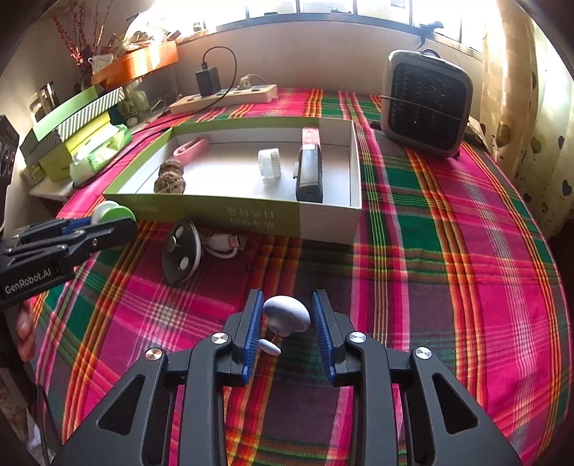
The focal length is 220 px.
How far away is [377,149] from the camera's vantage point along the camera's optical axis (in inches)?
9.38

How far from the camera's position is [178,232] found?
0.481ft

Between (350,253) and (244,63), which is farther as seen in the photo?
(244,63)

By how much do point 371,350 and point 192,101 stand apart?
54.1 centimetres

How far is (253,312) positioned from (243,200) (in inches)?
2.91

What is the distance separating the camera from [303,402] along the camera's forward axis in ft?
0.305

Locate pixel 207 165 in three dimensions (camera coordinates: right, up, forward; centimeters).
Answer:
(-8.9, 8.6, 23.2)

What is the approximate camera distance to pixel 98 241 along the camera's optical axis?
104mm

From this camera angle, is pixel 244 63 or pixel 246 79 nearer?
pixel 246 79

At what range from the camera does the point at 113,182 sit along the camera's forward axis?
0.178m

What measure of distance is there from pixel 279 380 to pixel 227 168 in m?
0.204

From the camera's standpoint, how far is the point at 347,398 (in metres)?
0.092

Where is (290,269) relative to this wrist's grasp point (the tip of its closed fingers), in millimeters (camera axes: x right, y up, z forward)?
(2, 17, 15)

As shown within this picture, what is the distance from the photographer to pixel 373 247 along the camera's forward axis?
0.492ft

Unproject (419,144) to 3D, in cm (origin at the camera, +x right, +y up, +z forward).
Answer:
(17.2, 12.3, 22.5)

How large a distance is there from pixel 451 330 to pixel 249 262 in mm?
147

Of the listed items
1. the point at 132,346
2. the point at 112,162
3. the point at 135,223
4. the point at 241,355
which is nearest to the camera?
the point at 241,355

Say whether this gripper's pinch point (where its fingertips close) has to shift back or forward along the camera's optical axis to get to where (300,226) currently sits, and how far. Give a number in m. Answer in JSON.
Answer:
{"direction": "forward", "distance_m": 0.019}

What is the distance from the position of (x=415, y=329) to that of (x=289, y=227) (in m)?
0.108

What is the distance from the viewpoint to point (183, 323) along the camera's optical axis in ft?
0.407

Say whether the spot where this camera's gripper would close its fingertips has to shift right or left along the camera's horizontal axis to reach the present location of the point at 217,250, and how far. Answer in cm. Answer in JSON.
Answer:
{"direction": "left", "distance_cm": 4.9}

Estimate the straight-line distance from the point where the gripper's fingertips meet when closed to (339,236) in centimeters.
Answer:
5.7

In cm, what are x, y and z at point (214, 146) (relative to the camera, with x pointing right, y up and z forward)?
(-9.3, 12.4, 26.1)

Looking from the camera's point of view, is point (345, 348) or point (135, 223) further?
point (135, 223)

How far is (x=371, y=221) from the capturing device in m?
0.166

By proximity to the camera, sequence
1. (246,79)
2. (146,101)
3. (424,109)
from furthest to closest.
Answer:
(146,101)
(246,79)
(424,109)

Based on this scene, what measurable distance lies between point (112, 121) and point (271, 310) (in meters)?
0.705
